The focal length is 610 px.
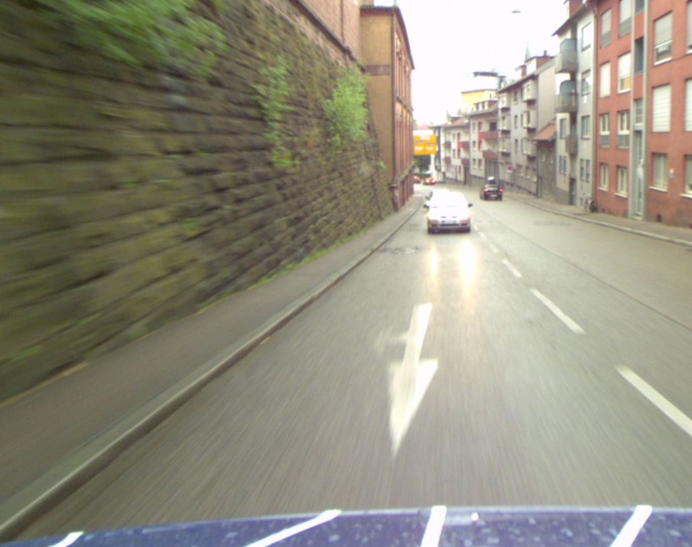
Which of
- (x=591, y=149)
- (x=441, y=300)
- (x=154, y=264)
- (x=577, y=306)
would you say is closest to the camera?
(x=154, y=264)

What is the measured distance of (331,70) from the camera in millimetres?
22869

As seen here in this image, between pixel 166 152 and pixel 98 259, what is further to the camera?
pixel 166 152

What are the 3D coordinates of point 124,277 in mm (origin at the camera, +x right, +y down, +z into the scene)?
(-2204, 3, 6758)

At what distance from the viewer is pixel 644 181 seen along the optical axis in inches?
966

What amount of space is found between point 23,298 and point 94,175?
1.62 m

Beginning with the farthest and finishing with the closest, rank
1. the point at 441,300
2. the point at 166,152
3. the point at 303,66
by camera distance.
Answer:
the point at 303,66
the point at 441,300
the point at 166,152

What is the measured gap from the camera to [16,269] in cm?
524

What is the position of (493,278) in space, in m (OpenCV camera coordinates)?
(3.09, 0.09, 12.12)

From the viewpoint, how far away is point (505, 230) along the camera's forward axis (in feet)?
82.8

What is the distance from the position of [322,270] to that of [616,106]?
22.4 m

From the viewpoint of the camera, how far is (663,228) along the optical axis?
2266 centimetres

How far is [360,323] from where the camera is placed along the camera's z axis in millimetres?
8393

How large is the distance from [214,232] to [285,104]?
659cm

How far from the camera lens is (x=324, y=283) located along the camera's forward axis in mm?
11501

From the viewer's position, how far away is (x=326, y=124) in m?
19.7

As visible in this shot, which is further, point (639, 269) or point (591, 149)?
point (591, 149)

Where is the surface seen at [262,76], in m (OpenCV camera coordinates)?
(-1.70, -4.27, 13.13)

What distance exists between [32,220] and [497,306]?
20.6ft

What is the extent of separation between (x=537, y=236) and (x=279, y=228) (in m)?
12.7

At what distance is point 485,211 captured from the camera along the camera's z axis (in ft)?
132

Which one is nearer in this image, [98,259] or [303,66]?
[98,259]

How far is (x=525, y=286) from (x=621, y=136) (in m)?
21.5
